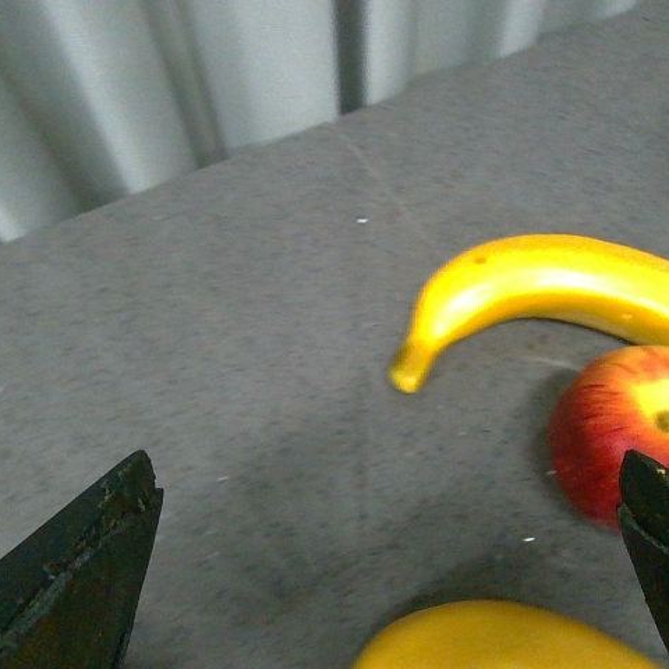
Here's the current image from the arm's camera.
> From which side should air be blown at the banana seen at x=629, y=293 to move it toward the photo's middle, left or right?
Right.
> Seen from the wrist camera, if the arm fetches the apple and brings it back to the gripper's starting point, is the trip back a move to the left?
Yes.
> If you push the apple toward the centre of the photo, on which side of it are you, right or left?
Right.
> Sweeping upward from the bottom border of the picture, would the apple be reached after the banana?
No.
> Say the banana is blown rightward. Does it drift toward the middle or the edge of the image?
The edge.
